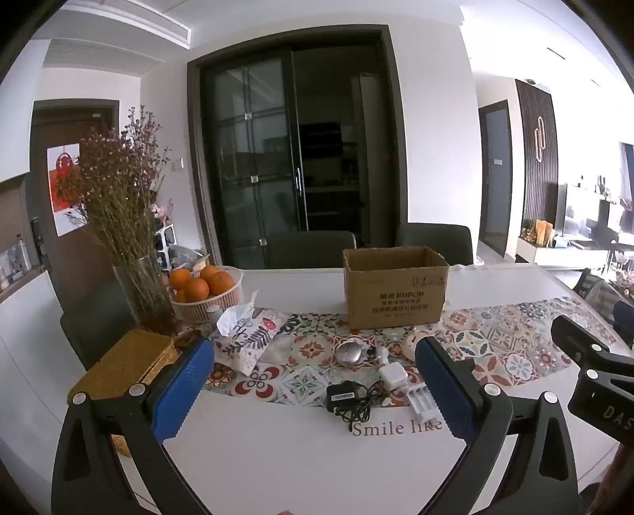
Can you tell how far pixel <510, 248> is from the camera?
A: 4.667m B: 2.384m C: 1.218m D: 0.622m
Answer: B: 2.384m
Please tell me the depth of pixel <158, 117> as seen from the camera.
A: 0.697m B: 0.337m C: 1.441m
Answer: C: 1.441m
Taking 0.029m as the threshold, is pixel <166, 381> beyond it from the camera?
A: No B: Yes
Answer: B: Yes
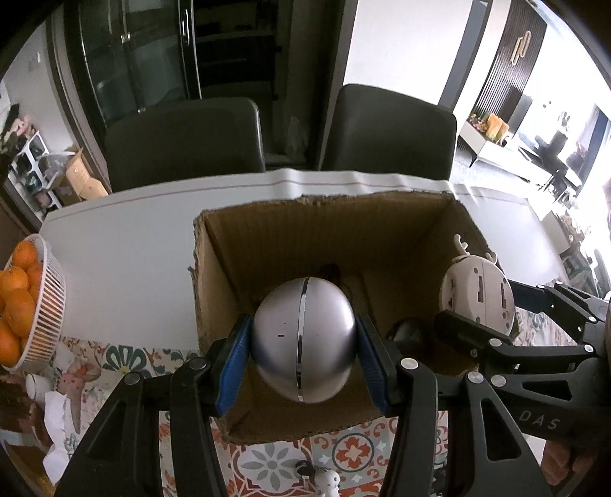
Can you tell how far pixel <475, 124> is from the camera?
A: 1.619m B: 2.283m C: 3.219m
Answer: A: 1.619m
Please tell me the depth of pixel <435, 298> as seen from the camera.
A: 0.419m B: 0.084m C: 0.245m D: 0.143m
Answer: C: 0.245m
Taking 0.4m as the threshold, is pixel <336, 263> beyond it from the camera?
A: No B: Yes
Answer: A: No
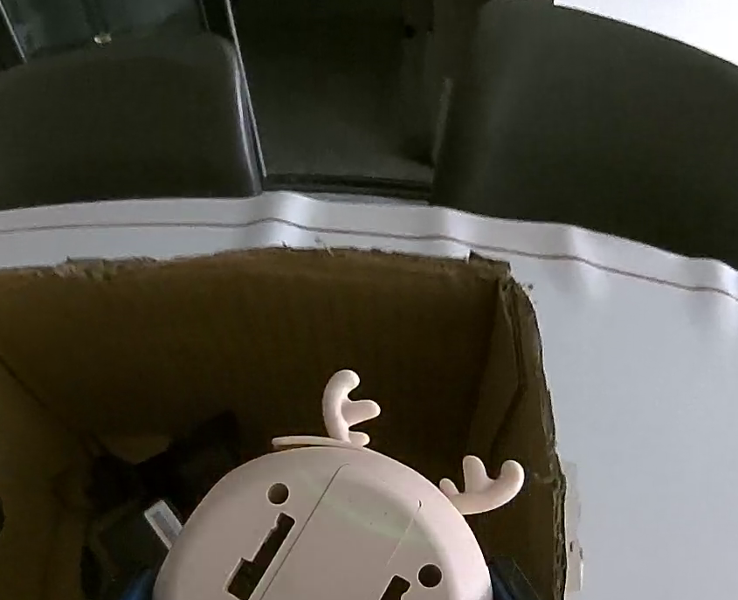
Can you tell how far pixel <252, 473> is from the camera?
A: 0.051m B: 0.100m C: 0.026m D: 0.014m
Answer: B: 0.100m
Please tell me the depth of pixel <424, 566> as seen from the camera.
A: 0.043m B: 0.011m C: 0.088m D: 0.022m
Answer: C: 0.088m
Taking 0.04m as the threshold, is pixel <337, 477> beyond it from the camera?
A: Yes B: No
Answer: A: Yes
